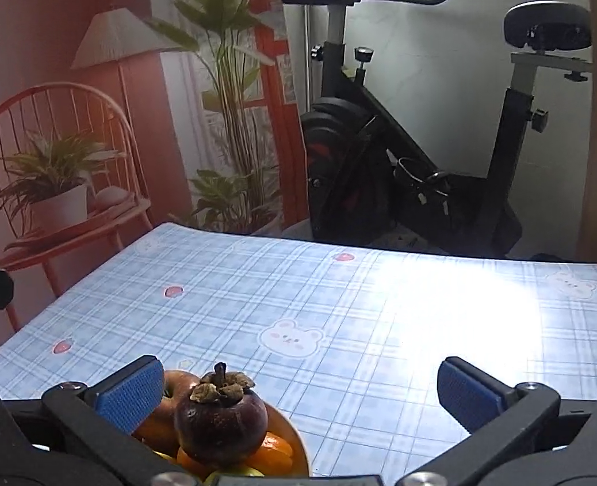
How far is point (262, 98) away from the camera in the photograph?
1132 mm

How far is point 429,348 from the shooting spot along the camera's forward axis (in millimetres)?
374

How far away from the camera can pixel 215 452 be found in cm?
22.4

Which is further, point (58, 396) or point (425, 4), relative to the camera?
point (425, 4)

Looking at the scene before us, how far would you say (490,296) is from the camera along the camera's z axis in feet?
1.40

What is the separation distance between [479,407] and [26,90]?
3.154ft

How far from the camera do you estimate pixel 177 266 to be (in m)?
0.59

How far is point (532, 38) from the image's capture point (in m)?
0.70

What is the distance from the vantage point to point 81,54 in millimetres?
793

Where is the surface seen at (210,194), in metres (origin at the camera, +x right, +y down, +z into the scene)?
(-0.232, -0.127, 1.113)

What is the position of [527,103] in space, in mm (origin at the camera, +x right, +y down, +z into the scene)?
(495, -306, 805)

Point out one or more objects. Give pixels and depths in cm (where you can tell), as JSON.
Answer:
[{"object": "chair", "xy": [60, 174], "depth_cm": 84.3}, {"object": "mangosteen", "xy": [221, 421], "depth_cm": 22.6}, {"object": "apple", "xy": [178, 388]}, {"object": "plate", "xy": [296, 441], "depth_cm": 27.2}]

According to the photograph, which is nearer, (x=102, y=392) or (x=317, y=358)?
(x=102, y=392)

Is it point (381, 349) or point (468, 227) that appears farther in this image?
point (468, 227)

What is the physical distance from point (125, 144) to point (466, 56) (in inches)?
38.79

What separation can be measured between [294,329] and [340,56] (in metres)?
0.97

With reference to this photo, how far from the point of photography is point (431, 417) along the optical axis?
0.994 feet

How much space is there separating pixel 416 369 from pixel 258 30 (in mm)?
1001
